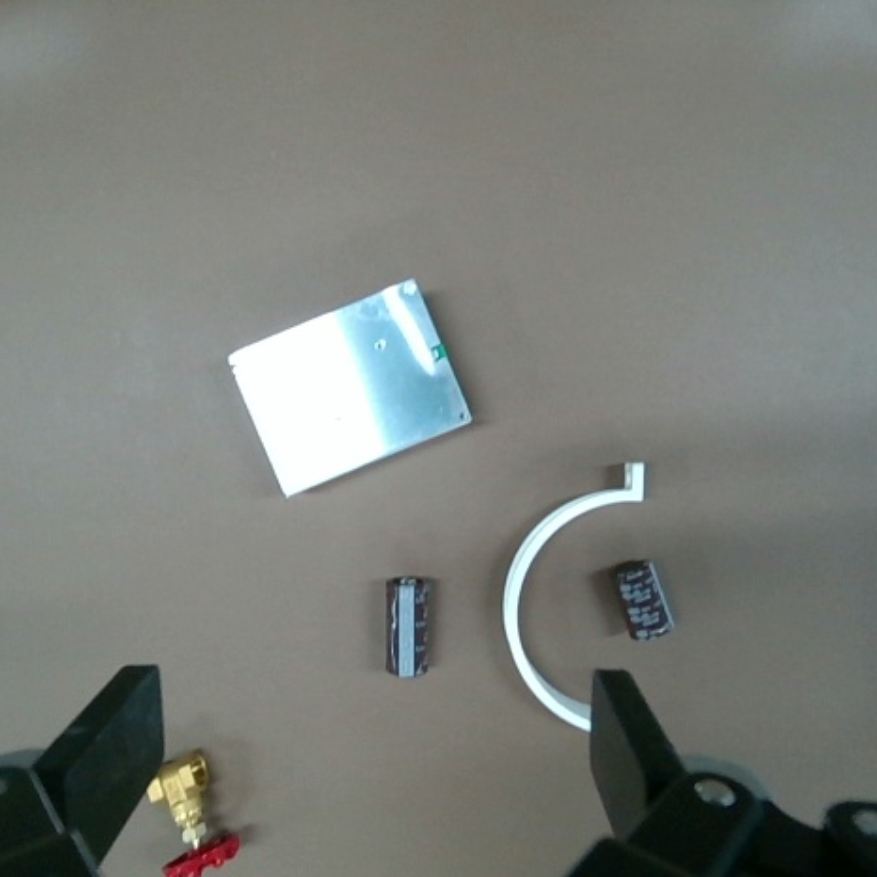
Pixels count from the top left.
[request] Along the approach direction, how far must the gripper still advance to reach the metal plate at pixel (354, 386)?
A: 23.2 inches
B: 12.2 inches
[reply] B
[request] Looking at the gripper, is the metal plate off to its left or its right?
A: left
B: right
[reply] A
[request] Give the up/down error between the gripper's forward axis and the metal plate, measured in the wrist camera view.
A: down 2.6 inches
B: up 2.6 inches
[reply] B
